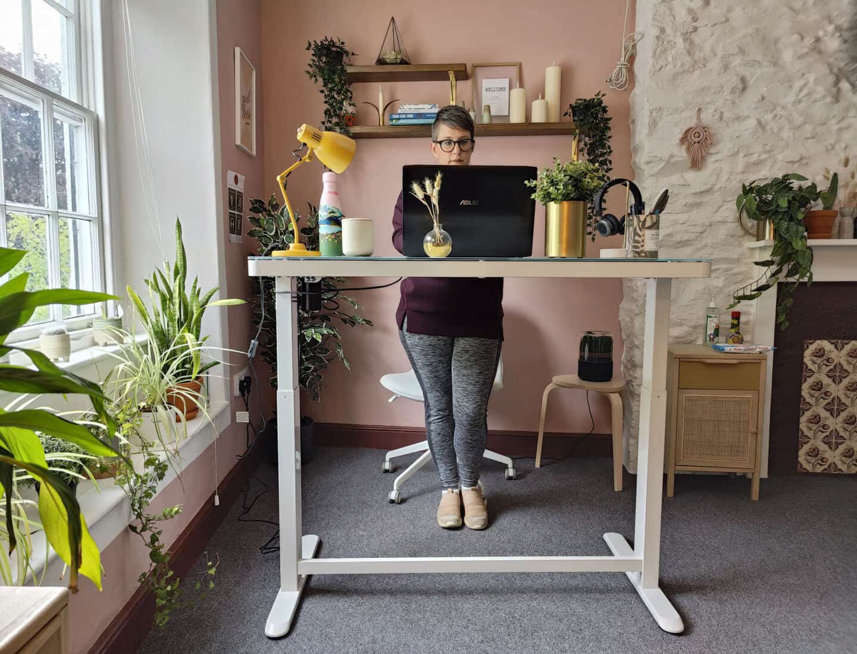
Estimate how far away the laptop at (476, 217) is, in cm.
161.4
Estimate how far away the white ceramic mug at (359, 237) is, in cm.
159.2
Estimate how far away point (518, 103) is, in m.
2.87
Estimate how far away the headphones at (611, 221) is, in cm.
166.4
